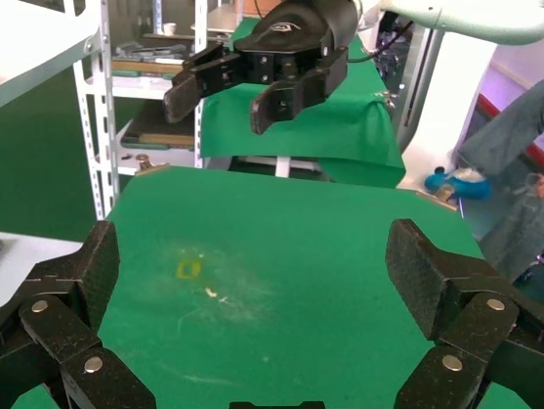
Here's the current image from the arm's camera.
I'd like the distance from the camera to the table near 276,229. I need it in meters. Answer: 0.699
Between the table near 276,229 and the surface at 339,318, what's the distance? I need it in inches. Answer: 7.7
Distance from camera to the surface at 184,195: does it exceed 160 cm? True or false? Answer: False
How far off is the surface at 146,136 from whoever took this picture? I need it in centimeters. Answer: 187.4
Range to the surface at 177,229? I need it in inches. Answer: 26.1
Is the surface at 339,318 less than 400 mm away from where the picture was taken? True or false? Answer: False
